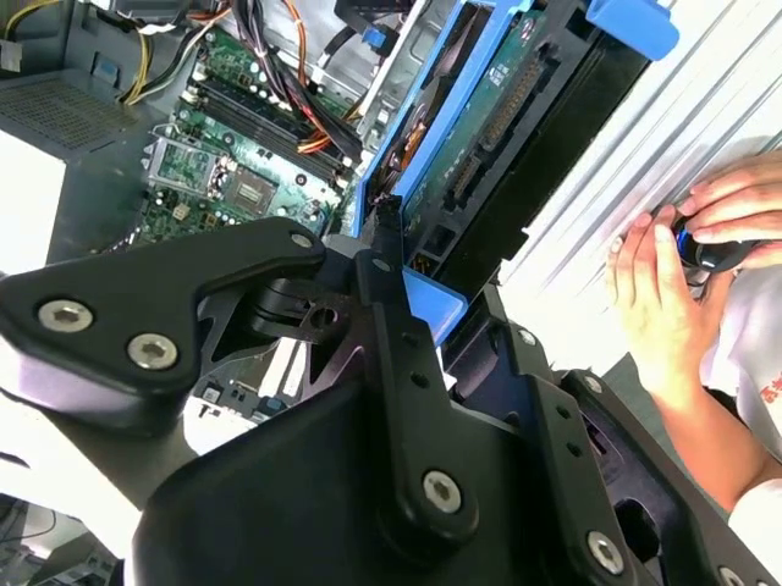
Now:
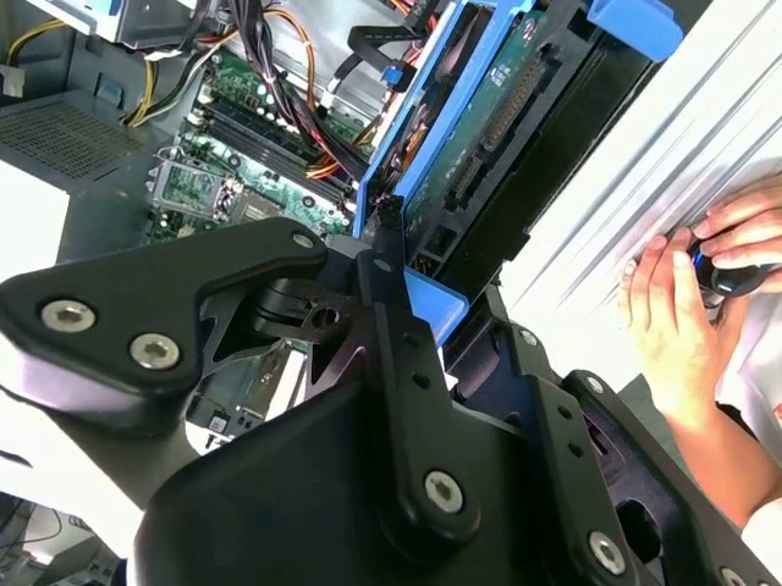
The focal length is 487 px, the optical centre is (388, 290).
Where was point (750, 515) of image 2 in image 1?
[738, 499]
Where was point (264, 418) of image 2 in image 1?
[257, 392]
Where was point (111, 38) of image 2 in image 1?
[106, 6]
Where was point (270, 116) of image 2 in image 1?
[263, 94]
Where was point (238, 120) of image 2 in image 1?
[232, 97]
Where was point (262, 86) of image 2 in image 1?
[254, 63]
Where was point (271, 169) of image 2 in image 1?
[265, 146]
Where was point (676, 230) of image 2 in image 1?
[661, 207]
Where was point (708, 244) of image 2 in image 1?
[692, 221]
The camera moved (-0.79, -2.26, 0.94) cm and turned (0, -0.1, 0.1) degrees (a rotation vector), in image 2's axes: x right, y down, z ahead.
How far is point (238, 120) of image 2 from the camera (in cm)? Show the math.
In image 1: (232, 97)
Lens distortion: small
Without the rotation = (232, 97) rotated by (0, 0.1, -0.1) degrees = (233, 97)
Parallax in y = 97 − 120 = -23 px
Pixels from centre = 97 − 290 = -193 px
Depth = (focal length × move down − pixels from centre × move ahead) ÷ parallax = (487 × (-2.26) − (-193) × 0.94) ÷ (-23) = (-1100.62 − (-181.42)) ÷ (-23) = -919.2 ÷ (-23) = 40.0 cm
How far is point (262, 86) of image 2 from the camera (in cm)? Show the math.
In image 1: (254, 63)
Lens distortion: small
Without the rotation = (254, 63) rotated by (0, 0.1, -0.1) degrees = (255, 63)
Parallax in y = 63 − 86 = -23 px
Pixels from centre = 63 − 290 = -227 px
Depth = (focal length × move down − pixels from centre × move ahead) ÷ parallax = (487 × (-2.26) − (-227) × 0.94) ÷ (-23) = (-1100.62 − (-213.38)) ÷ (-23) = -887.24 ÷ (-23) = 38.6 cm
